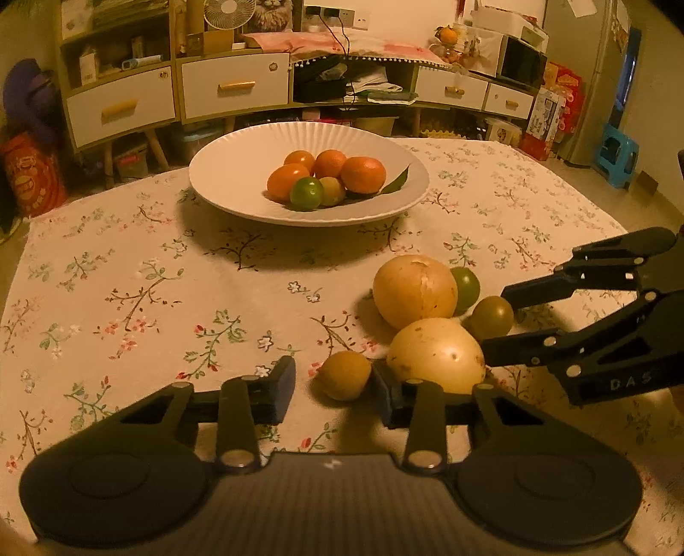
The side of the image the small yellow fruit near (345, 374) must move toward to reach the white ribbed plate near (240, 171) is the left.
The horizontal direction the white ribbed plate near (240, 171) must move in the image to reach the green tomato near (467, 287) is right.
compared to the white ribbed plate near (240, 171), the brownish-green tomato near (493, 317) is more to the right in this shot.
